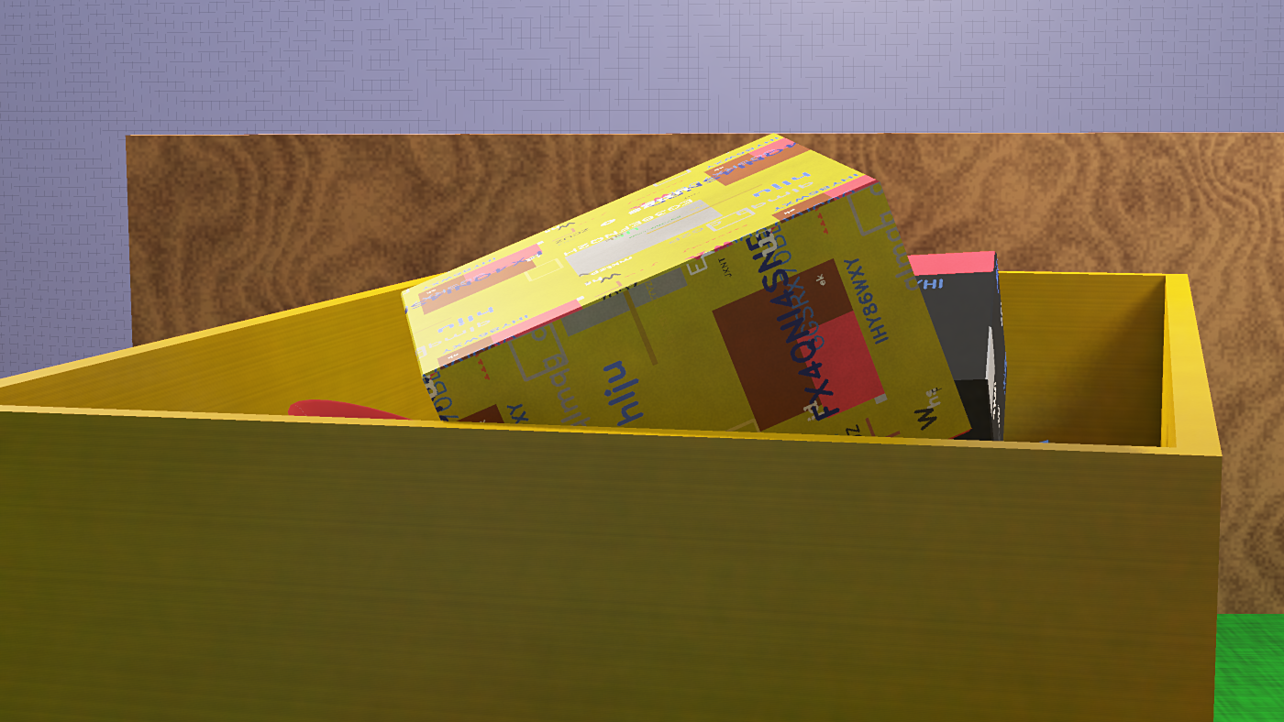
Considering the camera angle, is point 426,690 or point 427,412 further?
point 427,412

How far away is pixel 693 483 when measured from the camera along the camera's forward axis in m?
0.579

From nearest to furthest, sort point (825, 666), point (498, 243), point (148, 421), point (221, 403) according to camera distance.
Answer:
point (825, 666) < point (148, 421) < point (221, 403) < point (498, 243)

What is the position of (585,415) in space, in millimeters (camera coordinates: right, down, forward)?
(-17, 17, 627)

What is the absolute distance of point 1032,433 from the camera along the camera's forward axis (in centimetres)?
114.1

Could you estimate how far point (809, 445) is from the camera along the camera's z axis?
0.570 metres

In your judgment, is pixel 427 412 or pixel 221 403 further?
pixel 427 412

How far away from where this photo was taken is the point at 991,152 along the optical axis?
1.237 metres

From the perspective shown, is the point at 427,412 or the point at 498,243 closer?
the point at 427,412

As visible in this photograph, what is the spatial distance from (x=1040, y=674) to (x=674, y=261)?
0.166 m

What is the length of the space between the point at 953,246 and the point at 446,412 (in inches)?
26.64

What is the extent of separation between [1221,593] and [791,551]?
0.766m

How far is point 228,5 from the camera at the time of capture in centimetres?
452.5

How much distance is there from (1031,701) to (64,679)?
29.3 centimetres

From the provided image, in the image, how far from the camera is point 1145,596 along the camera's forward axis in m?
0.553

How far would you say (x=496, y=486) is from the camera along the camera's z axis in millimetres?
593

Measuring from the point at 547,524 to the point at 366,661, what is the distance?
0.071m

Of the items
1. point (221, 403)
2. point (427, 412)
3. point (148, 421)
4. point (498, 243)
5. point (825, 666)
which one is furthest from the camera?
point (498, 243)

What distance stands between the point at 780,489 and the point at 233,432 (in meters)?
0.165

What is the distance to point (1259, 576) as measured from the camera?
1265mm

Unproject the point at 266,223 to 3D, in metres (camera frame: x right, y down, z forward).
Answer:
(-0.228, -0.084, 1.252)

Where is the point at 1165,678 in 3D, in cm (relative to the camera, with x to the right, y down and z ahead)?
(14.1, 8.5, 55.4)

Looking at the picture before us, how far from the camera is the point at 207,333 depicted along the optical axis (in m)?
0.840
